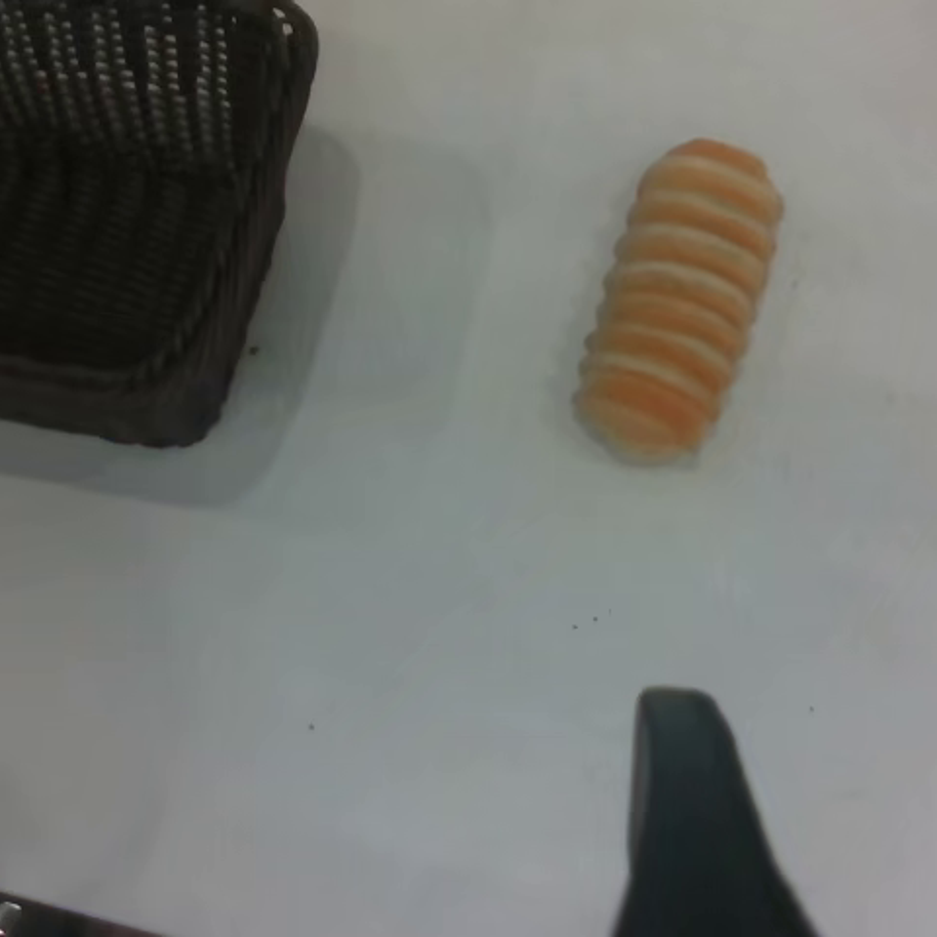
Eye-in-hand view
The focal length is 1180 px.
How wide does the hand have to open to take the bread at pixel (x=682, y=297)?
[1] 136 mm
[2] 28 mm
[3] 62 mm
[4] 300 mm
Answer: 3
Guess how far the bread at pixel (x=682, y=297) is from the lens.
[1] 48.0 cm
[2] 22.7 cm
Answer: 1
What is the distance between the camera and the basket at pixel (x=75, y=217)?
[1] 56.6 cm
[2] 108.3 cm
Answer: 1
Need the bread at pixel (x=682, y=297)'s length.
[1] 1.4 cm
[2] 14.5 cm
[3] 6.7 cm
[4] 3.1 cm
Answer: 2
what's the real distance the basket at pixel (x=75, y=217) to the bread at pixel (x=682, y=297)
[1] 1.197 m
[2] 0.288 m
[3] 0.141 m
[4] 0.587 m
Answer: 2
